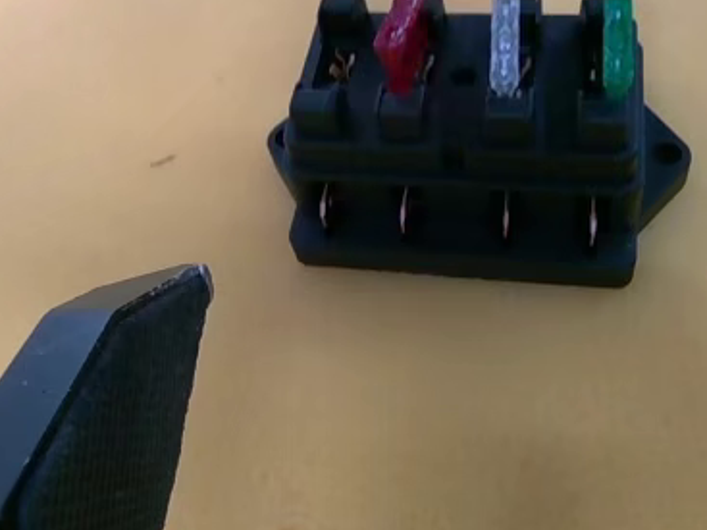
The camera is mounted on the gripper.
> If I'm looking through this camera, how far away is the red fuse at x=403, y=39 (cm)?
Looks like 12.6 cm.
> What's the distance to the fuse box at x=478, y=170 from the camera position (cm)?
Maybe 12.8 cm.
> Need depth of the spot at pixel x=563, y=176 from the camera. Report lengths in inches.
I'd say 4.9 in.
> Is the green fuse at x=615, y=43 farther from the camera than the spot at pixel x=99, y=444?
yes
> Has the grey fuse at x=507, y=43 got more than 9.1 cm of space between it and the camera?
yes
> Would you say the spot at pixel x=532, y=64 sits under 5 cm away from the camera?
no
